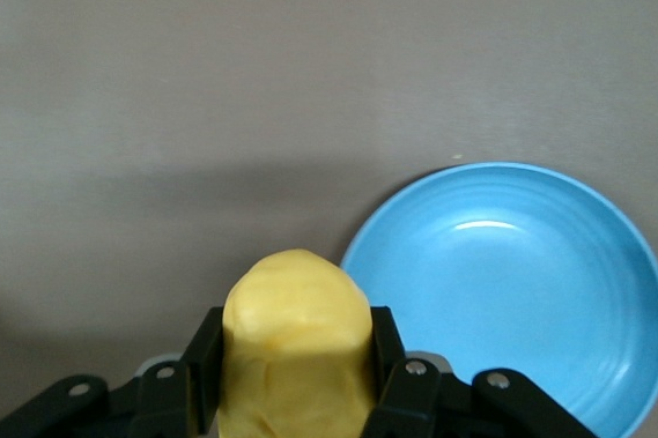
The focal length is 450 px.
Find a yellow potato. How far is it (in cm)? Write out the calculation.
Location: (297, 378)
Opposite edges: (224, 345), (370, 345)
Apparent span = 370 − 224 = 146 px
True span ≈ 4.5 cm
Depth = focal length × true span ÷ apparent span = 450 × 4.5 ÷ 146 = 13.9 cm
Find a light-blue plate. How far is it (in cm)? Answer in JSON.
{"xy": [505, 265], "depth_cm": 27.9}
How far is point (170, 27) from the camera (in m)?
0.31
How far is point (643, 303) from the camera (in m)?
0.26
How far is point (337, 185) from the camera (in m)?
0.30
